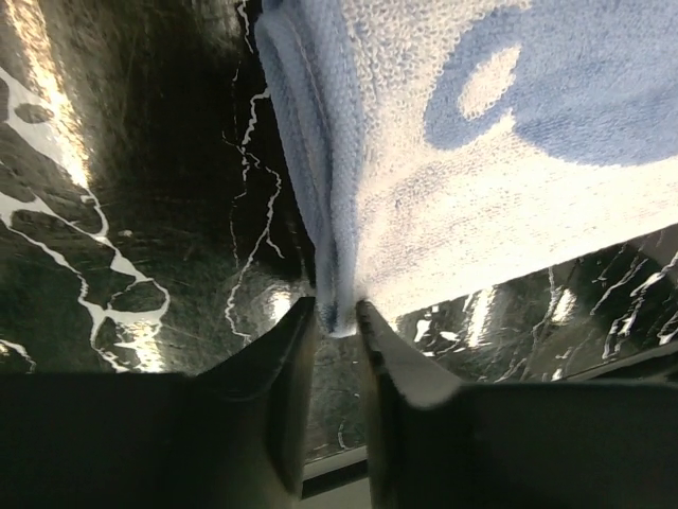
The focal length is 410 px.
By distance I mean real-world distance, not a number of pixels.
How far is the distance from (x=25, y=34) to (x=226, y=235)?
0.226 ft

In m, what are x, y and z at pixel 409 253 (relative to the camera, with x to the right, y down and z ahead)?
(0.024, -0.002, 0.143)

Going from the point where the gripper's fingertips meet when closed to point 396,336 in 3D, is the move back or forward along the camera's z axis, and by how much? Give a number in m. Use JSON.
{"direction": "back", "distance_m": 0.038}

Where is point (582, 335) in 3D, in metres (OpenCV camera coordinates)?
(0.154, 0.049, 0.260)

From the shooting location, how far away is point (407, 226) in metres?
0.14

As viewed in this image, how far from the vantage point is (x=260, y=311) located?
157mm

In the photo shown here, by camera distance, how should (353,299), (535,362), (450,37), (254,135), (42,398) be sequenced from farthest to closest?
1. (535,362)
2. (353,299)
3. (254,135)
4. (450,37)
5. (42,398)

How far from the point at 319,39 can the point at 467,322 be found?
0.16 metres

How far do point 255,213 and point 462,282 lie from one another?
84 millimetres

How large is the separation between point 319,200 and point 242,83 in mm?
38

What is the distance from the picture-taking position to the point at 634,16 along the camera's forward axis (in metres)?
0.11

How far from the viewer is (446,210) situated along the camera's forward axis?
0.14 meters

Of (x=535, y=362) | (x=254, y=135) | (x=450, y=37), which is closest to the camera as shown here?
(x=450, y=37)

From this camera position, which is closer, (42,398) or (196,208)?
(42,398)

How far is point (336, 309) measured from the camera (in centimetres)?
14.3

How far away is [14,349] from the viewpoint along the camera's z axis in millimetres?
131

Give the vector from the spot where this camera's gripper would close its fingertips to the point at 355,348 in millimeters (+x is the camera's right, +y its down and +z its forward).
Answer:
(9, 22, 40)

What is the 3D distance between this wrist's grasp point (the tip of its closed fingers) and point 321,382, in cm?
6.0

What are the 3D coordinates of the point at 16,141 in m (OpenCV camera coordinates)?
(-0.079, -0.029, 0.100)

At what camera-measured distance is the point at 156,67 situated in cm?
10.1

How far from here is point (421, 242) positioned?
14.2cm

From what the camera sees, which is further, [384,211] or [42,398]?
[384,211]

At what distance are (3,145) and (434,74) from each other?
106 millimetres

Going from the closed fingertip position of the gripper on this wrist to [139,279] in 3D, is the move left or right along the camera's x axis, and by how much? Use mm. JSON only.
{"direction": "left", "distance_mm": 63}

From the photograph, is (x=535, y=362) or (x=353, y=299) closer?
(x=353, y=299)

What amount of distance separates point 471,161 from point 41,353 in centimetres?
15.3

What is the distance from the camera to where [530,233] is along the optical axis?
0.521 feet
